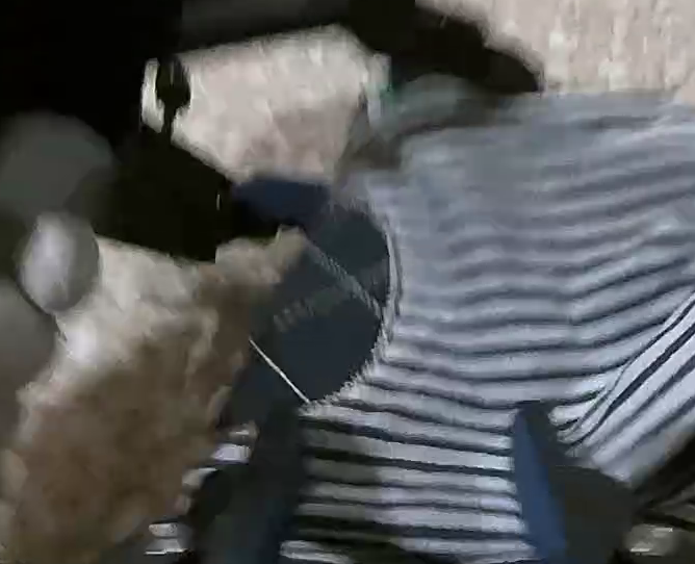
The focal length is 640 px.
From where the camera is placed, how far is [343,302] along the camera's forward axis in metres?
0.15

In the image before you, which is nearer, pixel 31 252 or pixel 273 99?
pixel 31 252

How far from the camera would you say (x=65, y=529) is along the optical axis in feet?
0.54

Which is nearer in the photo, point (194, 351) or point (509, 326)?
point (509, 326)

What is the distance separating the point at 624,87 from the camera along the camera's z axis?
9.40 inches

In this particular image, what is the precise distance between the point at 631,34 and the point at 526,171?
0.18m

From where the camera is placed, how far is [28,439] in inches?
7.63

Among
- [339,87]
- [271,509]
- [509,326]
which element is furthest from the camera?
[339,87]

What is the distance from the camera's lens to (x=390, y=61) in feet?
0.46

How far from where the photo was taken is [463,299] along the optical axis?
0.14 meters

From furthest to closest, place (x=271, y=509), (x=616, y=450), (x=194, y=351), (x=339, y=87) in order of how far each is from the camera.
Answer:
(x=339, y=87)
(x=194, y=351)
(x=616, y=450)
(x=271, y=509)

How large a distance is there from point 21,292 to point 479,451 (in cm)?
9.4

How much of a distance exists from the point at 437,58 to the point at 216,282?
11.8cm

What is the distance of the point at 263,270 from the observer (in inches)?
8.74

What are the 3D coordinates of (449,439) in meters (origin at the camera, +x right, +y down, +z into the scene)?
(0.021, 0.033, 0.130)

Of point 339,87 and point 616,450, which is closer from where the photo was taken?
point 616,450

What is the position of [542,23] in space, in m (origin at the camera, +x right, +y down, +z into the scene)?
(0.100, -0.135, 0.304)

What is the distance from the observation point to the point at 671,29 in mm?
263

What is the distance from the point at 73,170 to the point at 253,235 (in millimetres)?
93

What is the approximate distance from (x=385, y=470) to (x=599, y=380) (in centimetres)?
4.8

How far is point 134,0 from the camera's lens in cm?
10.4

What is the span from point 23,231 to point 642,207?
12.8 centimetres

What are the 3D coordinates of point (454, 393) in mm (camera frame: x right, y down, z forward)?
(22, 24, 132)
